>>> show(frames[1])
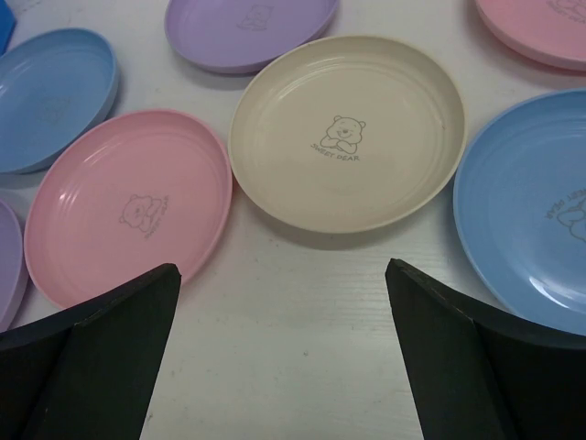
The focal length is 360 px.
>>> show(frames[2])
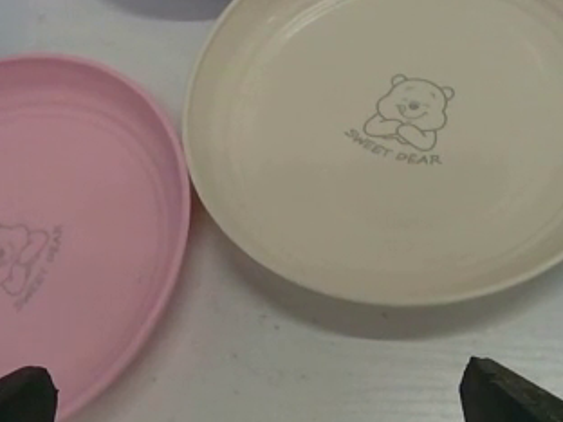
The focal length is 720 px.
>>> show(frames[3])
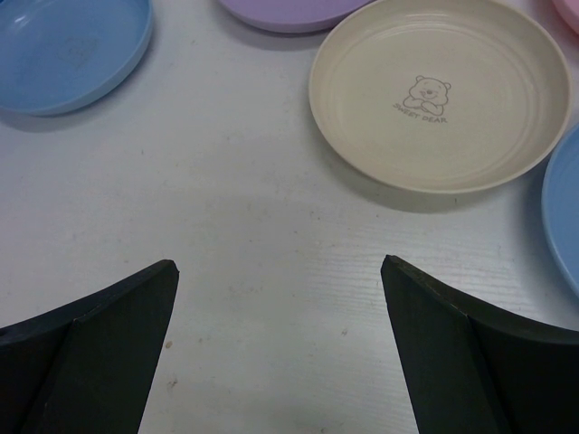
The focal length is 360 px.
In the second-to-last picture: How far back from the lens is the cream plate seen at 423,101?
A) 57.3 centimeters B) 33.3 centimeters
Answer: B) 33.3 centimeters
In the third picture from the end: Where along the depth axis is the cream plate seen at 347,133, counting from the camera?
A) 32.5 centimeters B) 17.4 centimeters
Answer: A) 32.5 centimeters
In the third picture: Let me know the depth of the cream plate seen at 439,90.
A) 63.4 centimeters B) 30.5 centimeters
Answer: B) 30.5 centimeters
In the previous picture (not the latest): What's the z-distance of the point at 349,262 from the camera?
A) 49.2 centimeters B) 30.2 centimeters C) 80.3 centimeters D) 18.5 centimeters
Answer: B) 30.2 centimeters
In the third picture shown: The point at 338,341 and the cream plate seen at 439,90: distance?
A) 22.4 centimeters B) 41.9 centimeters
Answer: A) 22.4 centimeters
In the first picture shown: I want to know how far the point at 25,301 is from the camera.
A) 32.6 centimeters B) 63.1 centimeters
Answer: A) 32.6 centimeters
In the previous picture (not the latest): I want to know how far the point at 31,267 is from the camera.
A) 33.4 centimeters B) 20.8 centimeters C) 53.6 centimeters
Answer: A) 33.4 centimeters
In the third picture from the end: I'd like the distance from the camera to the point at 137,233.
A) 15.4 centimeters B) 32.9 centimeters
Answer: B) 32.9 centimeters
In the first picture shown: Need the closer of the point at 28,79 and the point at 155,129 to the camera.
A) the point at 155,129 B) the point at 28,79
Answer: A) the point at 155,129
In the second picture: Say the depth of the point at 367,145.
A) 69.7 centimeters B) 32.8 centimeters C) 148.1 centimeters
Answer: B) 32.8 centimeters
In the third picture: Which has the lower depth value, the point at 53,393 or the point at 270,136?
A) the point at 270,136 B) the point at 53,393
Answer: B) the point at 53,393
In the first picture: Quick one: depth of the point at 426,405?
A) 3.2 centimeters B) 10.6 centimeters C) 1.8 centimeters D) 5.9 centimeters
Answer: B) 10.6 centimeters
